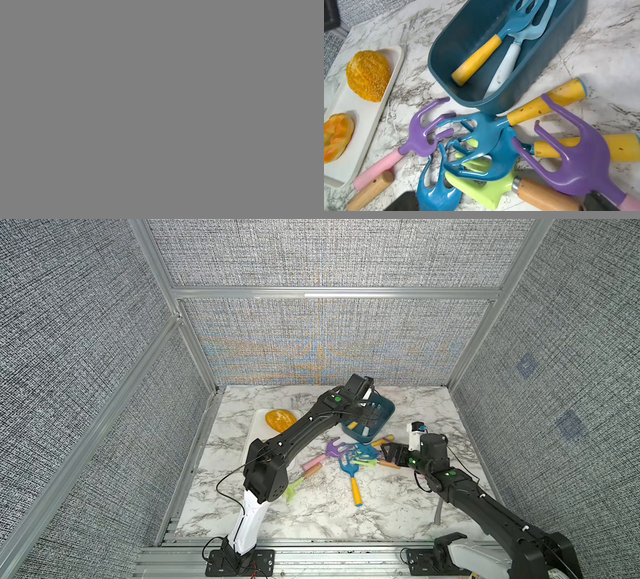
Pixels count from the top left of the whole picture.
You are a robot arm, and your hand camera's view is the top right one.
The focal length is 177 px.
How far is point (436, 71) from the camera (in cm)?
26.8
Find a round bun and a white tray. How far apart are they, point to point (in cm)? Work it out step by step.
Round bun: pixel (367, 74), depth ≈ 38.0 cm
White tray: pixel (363, 112), depth ≈ 41.7 cm
Difference across the image ≈ 8.7 cm
Depth difference = 41.7 - 38.0 = 3.7 cm
Total distance = √(difference across the image² + depth difference²) = √(8.7² + 3.7²) = 9.5 cm
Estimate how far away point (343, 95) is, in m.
0.497
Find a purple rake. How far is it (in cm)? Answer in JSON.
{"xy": [579, 157], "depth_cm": 17.6}
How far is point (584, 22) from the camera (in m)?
0.264
